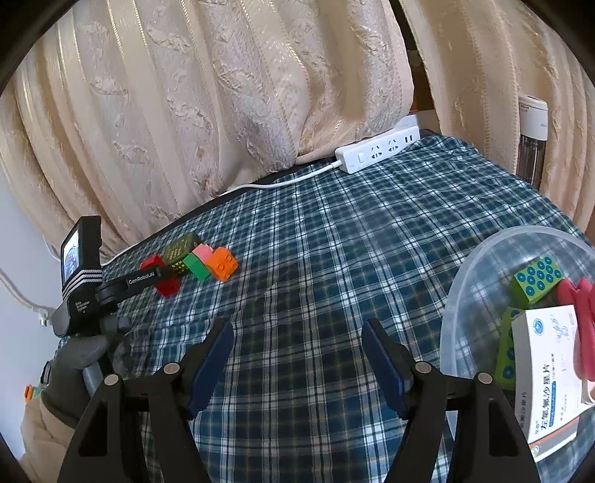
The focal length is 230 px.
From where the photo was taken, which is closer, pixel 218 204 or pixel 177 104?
pixel 177 104

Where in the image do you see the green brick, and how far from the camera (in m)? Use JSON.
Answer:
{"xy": [197, 266], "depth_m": 0.294}

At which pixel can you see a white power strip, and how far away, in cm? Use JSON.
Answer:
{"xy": [376, 151], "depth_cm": 35.9}

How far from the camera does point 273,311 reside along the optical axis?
222mm

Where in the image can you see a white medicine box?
[550,375]

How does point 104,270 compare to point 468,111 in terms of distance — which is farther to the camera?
point 104,270

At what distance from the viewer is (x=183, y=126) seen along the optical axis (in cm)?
37.5

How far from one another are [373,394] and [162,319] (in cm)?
28.1

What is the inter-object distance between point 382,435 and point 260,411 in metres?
0.10

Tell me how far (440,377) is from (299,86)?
44.6cm

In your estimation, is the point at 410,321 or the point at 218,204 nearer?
the point at 410,321

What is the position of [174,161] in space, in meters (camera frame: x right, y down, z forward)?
(-0.281, -0.228, 0.427)

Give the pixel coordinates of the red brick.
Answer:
(167, 284)

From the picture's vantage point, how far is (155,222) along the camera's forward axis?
536mm

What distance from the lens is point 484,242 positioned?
14.7 centimetres

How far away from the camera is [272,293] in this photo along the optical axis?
9.41 inches

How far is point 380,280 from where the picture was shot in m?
0.20

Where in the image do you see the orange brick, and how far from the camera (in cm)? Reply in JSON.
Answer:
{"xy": [223, 264], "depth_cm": 27.8}

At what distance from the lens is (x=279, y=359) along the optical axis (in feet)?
0.60

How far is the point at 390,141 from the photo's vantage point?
355 mm

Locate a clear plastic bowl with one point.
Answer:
(480, 260)

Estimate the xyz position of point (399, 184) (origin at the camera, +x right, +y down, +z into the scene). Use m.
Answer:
(0.148, -0.113, 0.300)

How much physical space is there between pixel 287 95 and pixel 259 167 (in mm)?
171
